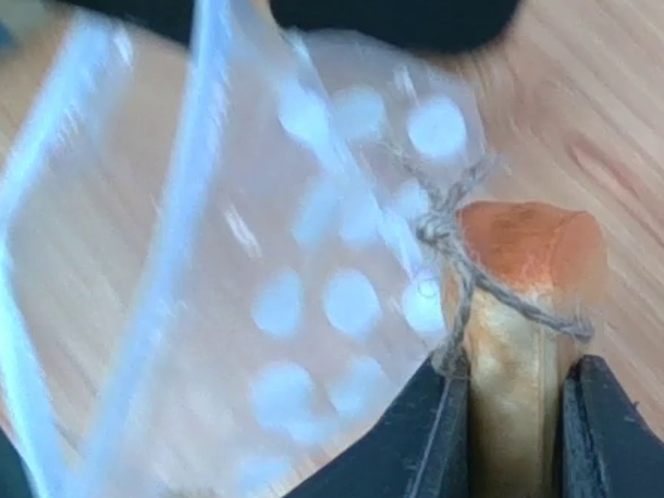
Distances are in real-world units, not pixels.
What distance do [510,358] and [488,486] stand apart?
1.9 cm

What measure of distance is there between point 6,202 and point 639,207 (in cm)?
38.2

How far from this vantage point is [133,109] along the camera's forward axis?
644 millimetres

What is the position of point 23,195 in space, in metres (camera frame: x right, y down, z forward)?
(-0.184, -0.033, 0.634)

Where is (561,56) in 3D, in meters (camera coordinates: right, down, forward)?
(0.147, -0.123, 0.602)

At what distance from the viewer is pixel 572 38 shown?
60.5 cm

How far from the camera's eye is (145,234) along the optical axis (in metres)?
0.613

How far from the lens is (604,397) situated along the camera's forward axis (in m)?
0.117

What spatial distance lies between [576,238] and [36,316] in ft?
1.682

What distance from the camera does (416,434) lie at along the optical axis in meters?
0.107

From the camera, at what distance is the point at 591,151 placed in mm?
575

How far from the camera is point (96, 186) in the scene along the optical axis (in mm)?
630

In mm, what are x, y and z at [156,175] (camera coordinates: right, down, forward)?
(-104, -45, 625)

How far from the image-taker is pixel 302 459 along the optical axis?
20.26 inches

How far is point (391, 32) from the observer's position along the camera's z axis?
59.5 cm

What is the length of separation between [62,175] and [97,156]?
0.025m
